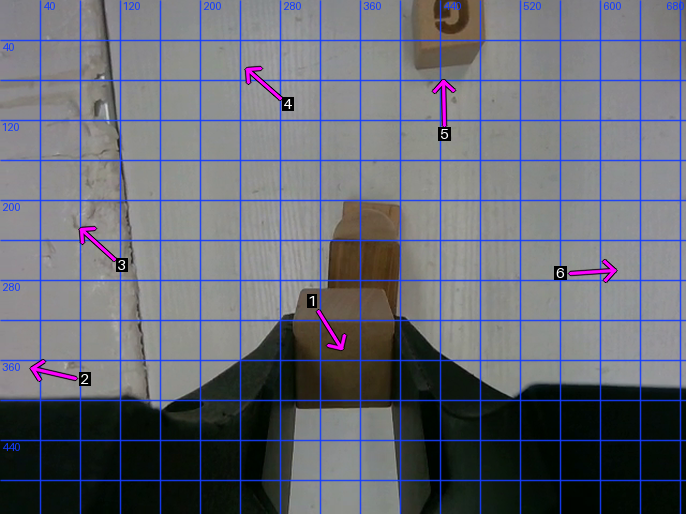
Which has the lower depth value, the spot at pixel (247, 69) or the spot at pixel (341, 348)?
the spot at pixel (341, 348)

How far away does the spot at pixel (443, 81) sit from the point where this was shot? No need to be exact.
0.22 m

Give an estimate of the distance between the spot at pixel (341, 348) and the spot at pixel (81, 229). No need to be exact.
0.19 m

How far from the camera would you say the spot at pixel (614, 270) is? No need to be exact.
0.22 m

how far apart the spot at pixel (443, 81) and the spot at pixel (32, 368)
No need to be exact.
0.29 m

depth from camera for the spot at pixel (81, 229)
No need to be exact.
0.24 m

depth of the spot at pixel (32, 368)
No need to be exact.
0.25 m

